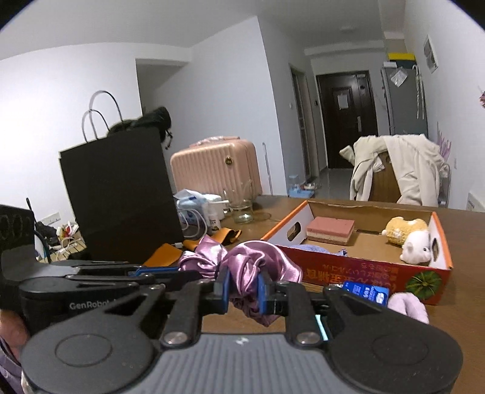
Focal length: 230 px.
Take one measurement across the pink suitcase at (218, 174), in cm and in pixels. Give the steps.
Actual size ~ 32.0 cm
Endpoints: (174, 182), (258, 168)
Size in the image = sqrt((258 - 174)**2 + (182 - 168)**2) = 85 px
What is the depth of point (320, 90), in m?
4.032
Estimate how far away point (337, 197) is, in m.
2.981
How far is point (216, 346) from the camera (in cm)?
5.3
